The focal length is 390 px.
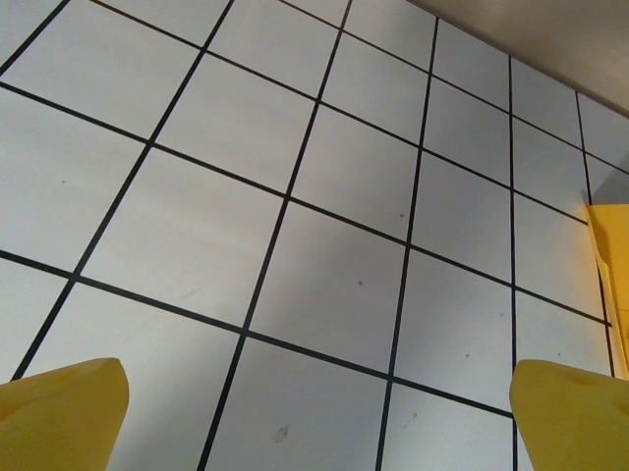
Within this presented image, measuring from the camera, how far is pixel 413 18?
419 millimetres

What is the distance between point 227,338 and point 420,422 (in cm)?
13.4

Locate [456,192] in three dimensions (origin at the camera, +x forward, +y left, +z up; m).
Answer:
(0.337, -0.125, 0.039)

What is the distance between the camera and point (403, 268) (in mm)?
288

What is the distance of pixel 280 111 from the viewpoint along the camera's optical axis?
0.308 m

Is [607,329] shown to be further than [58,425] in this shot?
Yes

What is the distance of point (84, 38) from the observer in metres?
0.275

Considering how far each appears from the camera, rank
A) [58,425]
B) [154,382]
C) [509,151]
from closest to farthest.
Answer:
[58,425], [154,382], [509,151]

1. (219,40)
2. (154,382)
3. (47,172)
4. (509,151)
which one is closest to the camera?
(154,382)

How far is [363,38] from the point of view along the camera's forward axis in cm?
37.7

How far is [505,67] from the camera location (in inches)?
17.38

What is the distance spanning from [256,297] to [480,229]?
0.203m

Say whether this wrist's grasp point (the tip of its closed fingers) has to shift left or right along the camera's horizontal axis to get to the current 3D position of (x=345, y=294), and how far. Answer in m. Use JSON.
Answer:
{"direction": "right", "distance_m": 0.021}

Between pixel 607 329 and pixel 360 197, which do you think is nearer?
pixel 360 197

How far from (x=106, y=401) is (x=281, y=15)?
0.359 m

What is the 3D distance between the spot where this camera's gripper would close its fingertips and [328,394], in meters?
0.154

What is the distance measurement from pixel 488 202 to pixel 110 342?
0.313 metres

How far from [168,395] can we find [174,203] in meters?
0.116

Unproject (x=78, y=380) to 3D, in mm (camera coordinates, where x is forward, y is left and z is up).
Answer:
(78, 48, -29)

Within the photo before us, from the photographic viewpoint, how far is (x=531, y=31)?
45.7 cm

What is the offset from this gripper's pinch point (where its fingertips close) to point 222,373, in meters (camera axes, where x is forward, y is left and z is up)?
(0.126, 0.052, -0.043)

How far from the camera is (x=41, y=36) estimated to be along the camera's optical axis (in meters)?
0.265

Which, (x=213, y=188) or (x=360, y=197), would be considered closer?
(x=213, y=188)

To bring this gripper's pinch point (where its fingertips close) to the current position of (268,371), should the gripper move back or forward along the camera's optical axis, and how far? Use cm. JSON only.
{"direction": "forward", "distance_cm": 13.5}

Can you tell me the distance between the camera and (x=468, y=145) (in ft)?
1.205

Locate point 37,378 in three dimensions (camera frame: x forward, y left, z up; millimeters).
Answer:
(80, 57, -29)

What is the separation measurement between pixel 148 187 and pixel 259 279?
0.092 metres
